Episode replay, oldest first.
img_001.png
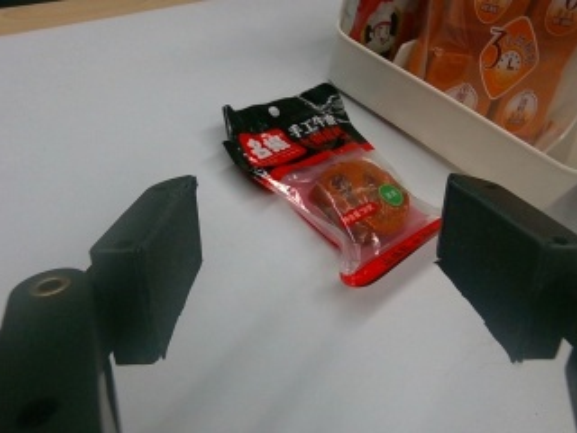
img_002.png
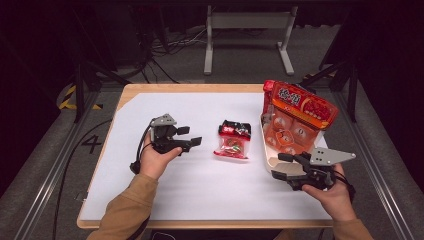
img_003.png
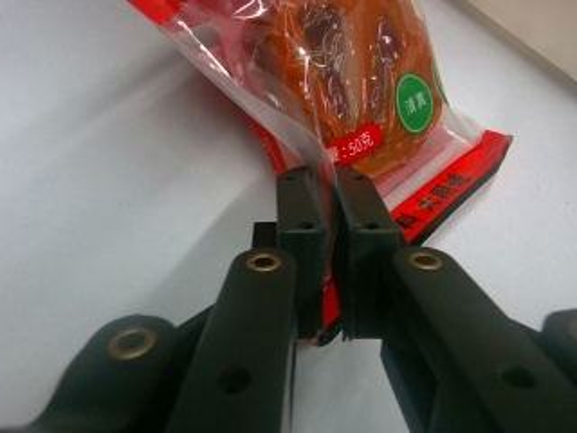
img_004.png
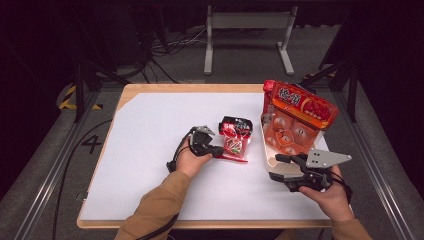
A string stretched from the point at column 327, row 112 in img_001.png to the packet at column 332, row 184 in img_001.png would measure 3.3 inches.
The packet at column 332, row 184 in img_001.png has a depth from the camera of 9.6 inches.
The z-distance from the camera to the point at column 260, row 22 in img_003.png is 3.6 inches.
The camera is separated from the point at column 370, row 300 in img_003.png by 3.1 inches.
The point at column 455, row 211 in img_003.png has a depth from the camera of 5.2 inches.
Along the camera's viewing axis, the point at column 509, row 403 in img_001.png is 7.9 inches out.
